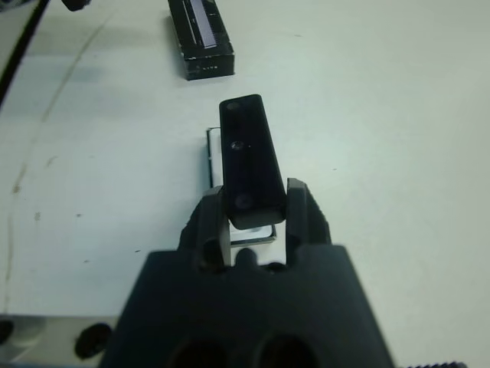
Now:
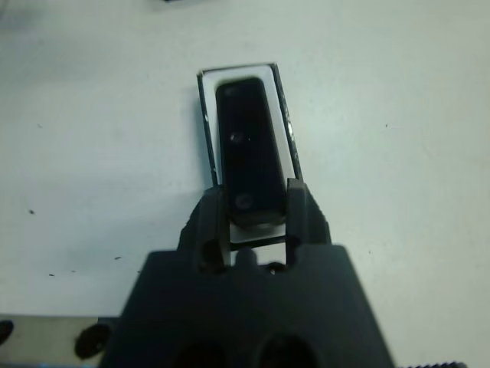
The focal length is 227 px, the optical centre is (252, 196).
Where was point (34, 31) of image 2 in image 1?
[92, 90]
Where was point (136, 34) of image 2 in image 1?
[165, 98]
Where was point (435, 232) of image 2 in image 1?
[371, 238]
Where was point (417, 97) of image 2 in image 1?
[356, 146]
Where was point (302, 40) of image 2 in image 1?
[276, 107]
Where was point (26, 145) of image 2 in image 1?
[81, 166]
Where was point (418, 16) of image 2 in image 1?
[359, 92]
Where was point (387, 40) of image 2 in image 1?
[336, 108]
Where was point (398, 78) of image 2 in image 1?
[343, 133]
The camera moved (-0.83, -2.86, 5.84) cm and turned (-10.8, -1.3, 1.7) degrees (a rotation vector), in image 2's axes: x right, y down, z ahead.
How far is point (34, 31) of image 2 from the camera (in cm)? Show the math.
In image 1: (92, 90)
Lens distortion: too large to triangulate
Depth ≈ 15.3 cm
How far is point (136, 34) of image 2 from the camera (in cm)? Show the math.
In image 1: (165, 98)
Lens distortion: small
Corrected for the turn = (165, 98) rotated by (10.8, 1.3, -1.7) degrees = (158, 46)
Disparity in x = 158 - 136 = 22 px
Pixels from centre = 158 - 252 = -94 px
Depth = (focal length · move right - pixels from centre · move ahead) / disparity = (227 · (-0.83) - (-94) · 5.84) / 22 = (-188.41 - (-548.96)) / 22 = 360.55 / 22 = 16.4 cm
